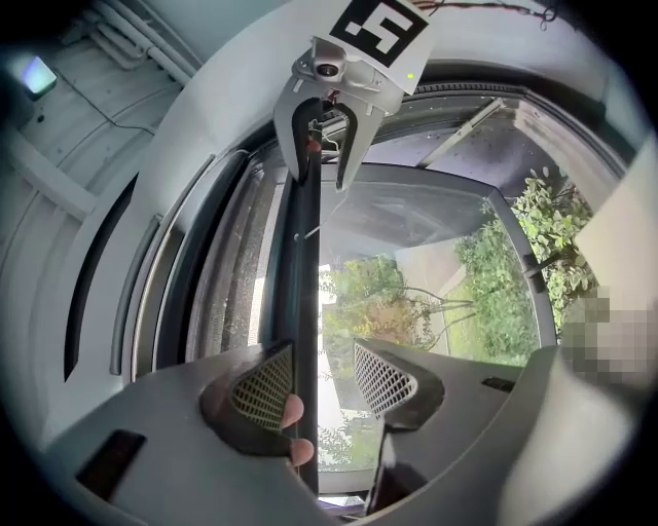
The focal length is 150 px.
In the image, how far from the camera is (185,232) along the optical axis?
25.63 inches

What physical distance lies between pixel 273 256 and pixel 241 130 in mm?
445

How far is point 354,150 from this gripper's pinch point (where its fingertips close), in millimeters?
172

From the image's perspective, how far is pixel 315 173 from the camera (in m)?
0.167

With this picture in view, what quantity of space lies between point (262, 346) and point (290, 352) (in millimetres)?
20

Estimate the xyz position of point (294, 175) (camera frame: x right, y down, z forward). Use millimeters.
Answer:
(-37, -97, 157)

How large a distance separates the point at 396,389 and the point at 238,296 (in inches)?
9.91

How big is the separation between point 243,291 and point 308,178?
0.684 ft

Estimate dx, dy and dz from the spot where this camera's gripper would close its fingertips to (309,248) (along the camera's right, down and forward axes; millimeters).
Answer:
(-23, -66, 19)

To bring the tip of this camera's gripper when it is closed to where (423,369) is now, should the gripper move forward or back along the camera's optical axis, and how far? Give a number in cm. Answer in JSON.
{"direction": "back", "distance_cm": 5.0}

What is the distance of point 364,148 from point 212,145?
1.606 feet

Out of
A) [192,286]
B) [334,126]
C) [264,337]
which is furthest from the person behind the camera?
[334,126]

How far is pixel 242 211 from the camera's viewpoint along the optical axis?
27.0 centimetres

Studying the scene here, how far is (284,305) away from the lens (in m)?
0.115

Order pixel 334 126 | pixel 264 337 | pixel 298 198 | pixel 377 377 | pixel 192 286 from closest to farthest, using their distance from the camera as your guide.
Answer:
pixel 377 377, pixel 264 337, pixel 298 198, pixel 192 286, pixel 334 126

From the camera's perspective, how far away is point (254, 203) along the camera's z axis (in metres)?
0.307

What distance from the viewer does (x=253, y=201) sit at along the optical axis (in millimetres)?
305

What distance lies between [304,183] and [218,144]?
43.6 cm

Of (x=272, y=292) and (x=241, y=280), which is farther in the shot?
(x=241, y=280)

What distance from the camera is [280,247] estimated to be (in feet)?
0.427

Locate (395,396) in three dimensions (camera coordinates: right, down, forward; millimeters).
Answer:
(37, 73, 65)

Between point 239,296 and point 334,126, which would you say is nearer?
point 239,296

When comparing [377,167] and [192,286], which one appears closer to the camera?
[192,286]

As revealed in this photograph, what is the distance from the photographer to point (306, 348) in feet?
0.341

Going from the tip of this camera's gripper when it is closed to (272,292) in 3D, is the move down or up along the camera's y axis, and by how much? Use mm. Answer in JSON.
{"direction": "up", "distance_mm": 30}

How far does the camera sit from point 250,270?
0.270 m

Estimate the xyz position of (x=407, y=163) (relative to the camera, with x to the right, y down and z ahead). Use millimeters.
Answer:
(229, -286, 375)
